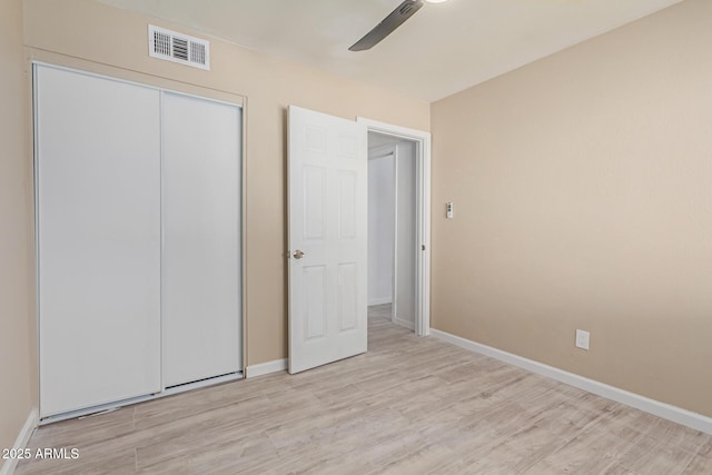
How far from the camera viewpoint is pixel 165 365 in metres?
2.28

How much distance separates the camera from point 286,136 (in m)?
2.72

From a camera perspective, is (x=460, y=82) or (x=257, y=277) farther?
(x=460, y=82)

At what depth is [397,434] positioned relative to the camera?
1.88 m

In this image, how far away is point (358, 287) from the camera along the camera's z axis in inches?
121

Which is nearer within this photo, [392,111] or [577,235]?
[577,235]

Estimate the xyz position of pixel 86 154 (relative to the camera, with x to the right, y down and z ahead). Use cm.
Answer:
(-159, -49, 199)

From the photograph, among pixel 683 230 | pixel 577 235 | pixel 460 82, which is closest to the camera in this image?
pixel 683 230

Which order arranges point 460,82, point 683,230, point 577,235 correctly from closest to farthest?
point 683,230, point 577,235, point 460,82

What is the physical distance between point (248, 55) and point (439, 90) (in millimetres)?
1789

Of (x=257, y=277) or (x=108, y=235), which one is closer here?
(x=108, y=235)

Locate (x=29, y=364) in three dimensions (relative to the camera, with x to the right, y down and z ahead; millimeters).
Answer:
(-1771, 688, 1832)

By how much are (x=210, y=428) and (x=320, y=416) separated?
628 millimetres

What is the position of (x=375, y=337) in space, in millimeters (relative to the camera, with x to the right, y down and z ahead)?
(208, 1068, 3602)

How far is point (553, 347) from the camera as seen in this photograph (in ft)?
8.54

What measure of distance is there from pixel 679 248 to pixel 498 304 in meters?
1.29

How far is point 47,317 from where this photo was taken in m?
1.91

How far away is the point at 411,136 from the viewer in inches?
136

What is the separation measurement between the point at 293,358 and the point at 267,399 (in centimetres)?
42

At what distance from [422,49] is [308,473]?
2.77m

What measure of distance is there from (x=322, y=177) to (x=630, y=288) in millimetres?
2303

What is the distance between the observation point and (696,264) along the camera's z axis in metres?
1.95

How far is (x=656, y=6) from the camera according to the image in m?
2.01
